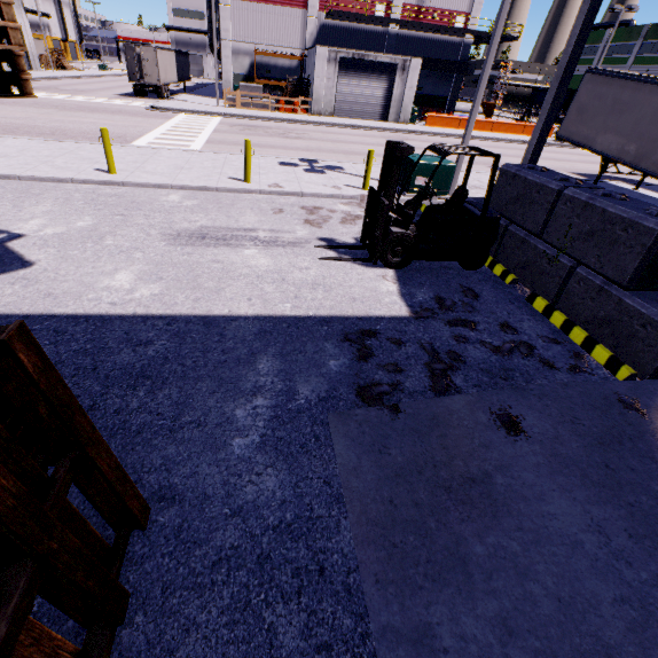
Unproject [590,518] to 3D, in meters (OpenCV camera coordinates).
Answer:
(2.12, 1.54, 3.11)

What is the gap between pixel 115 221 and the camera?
7.85 metres

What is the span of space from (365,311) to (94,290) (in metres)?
4.25

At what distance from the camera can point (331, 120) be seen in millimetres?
29545

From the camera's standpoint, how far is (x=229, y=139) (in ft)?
62.2

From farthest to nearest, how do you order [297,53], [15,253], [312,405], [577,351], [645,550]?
[297,53]
[15,253]
[577,351]
[312,405]
[645,550]

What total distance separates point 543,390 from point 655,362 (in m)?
2.12

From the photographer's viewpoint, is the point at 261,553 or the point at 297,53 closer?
the point at 261,553

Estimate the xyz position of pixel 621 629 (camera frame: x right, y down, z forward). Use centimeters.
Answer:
(192, 198, 253)

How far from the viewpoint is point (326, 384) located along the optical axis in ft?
14.6

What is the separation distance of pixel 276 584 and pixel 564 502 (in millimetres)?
2463

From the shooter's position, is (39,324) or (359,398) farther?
(39,324)

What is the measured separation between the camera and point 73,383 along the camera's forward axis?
3964mm

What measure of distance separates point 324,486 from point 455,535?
1.13 meters

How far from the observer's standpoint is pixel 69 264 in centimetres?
611

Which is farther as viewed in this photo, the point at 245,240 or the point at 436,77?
the point at 436,77

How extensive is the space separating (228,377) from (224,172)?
9778 millimetres

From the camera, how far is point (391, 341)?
17.6 ft

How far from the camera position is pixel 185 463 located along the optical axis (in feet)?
11.0

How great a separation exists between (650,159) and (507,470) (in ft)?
54.2

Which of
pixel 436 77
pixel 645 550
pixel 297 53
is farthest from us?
pixel 436 77

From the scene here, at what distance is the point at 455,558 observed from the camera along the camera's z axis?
2886mm

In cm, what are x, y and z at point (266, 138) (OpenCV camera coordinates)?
(-360, -1084, 2050)
